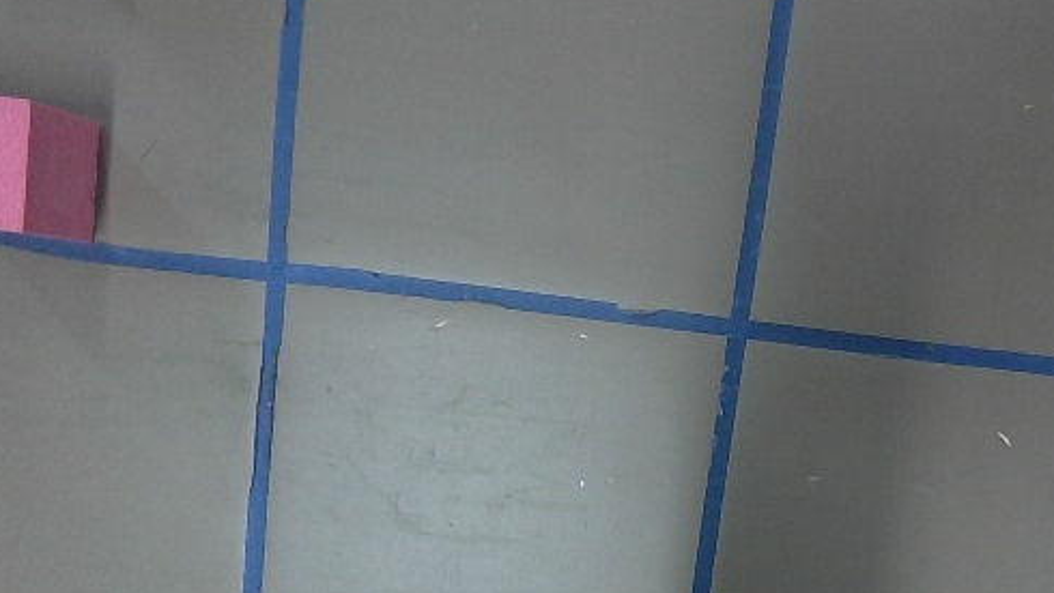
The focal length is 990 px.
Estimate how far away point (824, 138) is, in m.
0.506
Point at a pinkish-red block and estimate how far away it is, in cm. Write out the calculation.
Location: (22, 162)
Endpoints: (16, 232), (30, 101)
Apparent size = sqrt((30 - 16)^2 + (232 - 101)^2) = 132 px
Actual size: about 5.8 cm
Distance = focal length * actual size / apparent size = 990 * 5.8 / 132 = 43.5 cm
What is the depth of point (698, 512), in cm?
52.4
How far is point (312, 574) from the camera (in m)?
0.524
